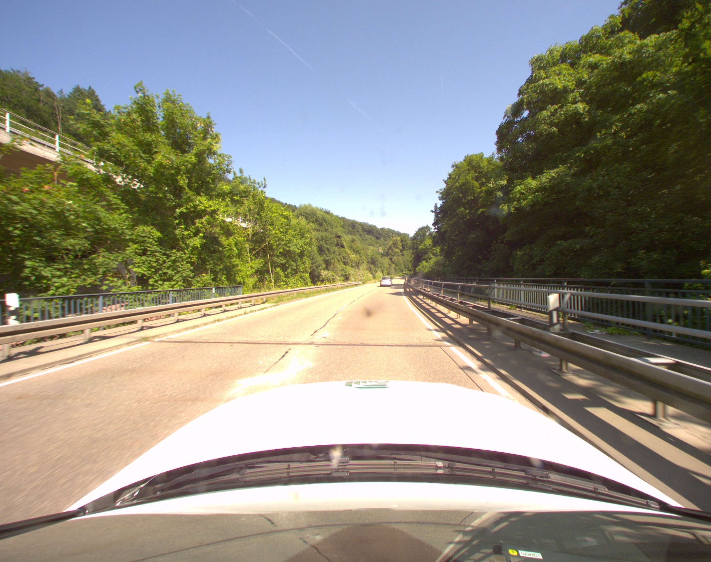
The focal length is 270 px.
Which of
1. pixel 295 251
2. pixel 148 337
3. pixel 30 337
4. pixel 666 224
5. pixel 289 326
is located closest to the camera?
pixel 30 337

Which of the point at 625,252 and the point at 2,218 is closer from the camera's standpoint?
the point at 2,218

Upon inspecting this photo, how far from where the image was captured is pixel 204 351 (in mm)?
5838

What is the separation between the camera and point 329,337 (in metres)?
7.13

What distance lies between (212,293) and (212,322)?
12.0ft

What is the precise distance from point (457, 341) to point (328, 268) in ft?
162

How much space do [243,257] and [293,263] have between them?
8355 mm

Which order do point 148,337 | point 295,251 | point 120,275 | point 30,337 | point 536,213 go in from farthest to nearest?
point 295,251 → point 536,213 → point 120,275 → point 148,337 → point 30,337

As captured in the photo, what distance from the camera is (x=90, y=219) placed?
32.2 feet

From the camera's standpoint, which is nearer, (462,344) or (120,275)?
(462,344)

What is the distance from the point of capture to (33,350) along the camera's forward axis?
5679 millimetres

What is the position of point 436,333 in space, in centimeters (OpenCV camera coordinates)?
(218, 140, 734)

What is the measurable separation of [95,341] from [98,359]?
1.59 metres

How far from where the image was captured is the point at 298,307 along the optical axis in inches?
554

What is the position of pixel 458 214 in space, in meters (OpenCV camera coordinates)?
(10.31, -6.59, 26.97)

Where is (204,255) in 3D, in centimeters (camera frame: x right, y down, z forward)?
(-744, -124, 1380)

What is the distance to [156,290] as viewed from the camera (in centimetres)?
1115

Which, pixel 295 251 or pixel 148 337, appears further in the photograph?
pixel 295 251

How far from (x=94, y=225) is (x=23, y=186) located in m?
3.07

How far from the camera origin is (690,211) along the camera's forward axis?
414 inches

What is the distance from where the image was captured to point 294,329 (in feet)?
26.9

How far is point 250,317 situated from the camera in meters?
10.6

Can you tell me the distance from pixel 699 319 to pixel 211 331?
48.4ft
